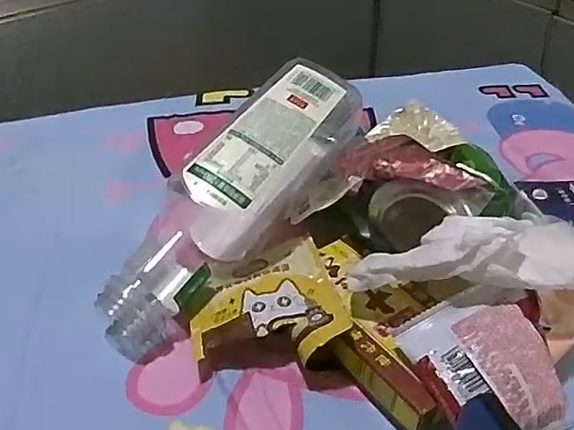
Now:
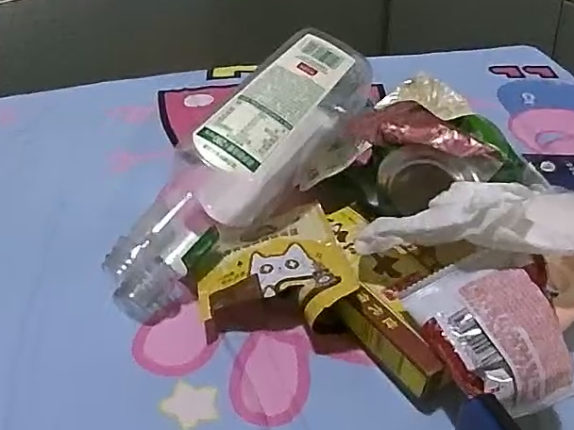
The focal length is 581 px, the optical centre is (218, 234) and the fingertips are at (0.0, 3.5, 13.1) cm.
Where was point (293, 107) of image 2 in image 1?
[283, 141]
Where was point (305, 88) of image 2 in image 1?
[296, 121]
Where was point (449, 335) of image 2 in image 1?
[442, 373]
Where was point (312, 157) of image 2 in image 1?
[303, 189]
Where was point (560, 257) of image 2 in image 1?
[552, 291]
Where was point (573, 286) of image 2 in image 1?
[565, 317]
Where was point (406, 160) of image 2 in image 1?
[397, 194]
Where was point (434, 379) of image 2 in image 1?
[427, 416]
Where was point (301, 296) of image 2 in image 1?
[294, 335]
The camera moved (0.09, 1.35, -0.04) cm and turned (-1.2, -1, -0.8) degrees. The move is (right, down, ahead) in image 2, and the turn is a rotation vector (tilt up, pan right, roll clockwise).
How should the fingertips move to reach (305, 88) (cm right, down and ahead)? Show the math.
Match in image 1: (296, 121)
Lens distortion: too large to triangulate
Depth ≈ 33.7 cm
Right of the camera ≈ 5.2 cm
Down from the camera ≈ -8.8 cm
Offset = (right, down, depth) − fingertips = (5.2, -8.8, 33.7) − (0.0, 3.5, 13.1) = (5.2, -12.3, 20.6) cm
Between the fingers? no
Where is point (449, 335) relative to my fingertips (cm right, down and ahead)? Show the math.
Match in image 1: (442, 373)
Lens distortion: too large to triangulate
Depth ≈ 25.6 cm
Right of the camera ≈ 10.9 cm
Down from the camera ≈ 4.8 cm
Offset = (right, down, depth) − fingertips = (10.9, 4.8, 25.6) − (0.0, 3.5, 13.1) = (10.9, 1.3, 12.5) cm
Between the fingers? no
